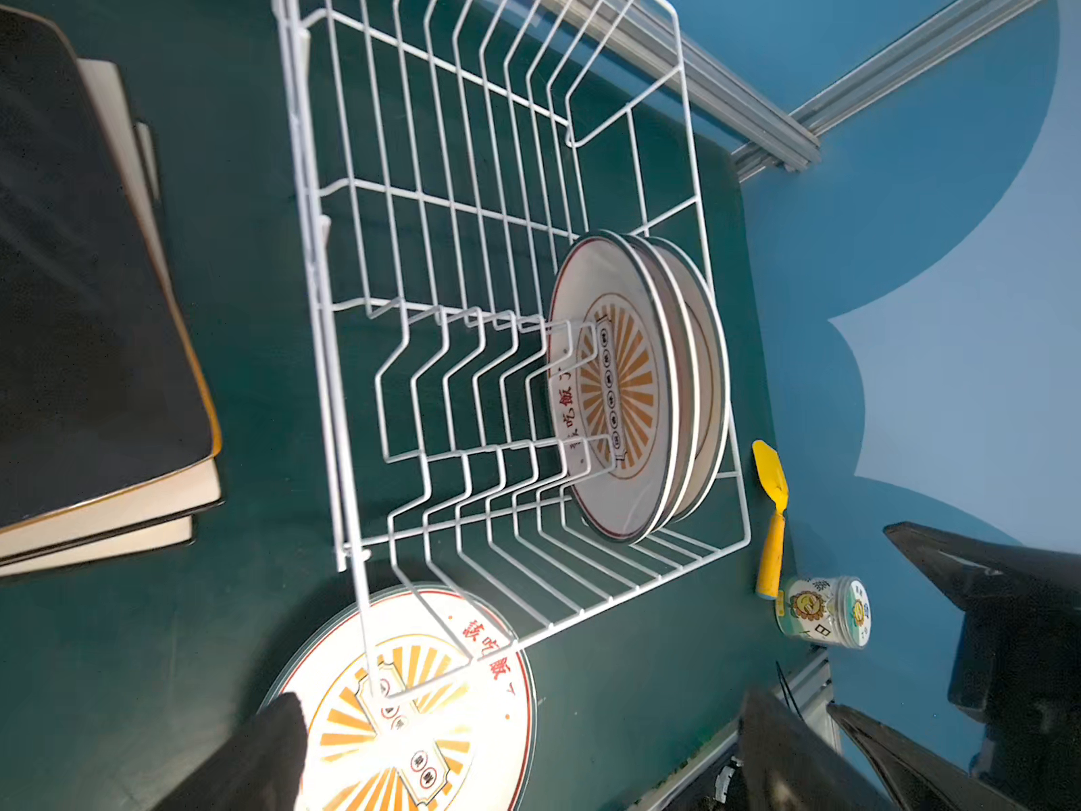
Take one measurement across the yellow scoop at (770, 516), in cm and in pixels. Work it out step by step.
Actual size ≈ 19.7 cm
Edge pixels: (769, 446), (773, 599)
Apparent size = √((773 - 769)² + (599 - 446)²) = 153 px
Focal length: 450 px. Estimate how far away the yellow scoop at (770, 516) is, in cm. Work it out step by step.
Distance = focal length · actual size / apparent size = 450 · 19.7 / 153 = 57.9 cm
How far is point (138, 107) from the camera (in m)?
0.254
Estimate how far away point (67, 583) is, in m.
0.219
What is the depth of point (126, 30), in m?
0.254
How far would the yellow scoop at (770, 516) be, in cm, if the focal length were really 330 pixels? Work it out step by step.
Distance = focal length · actual size / apparent size = 330 · 19.7 / 153 = 42.5 cm
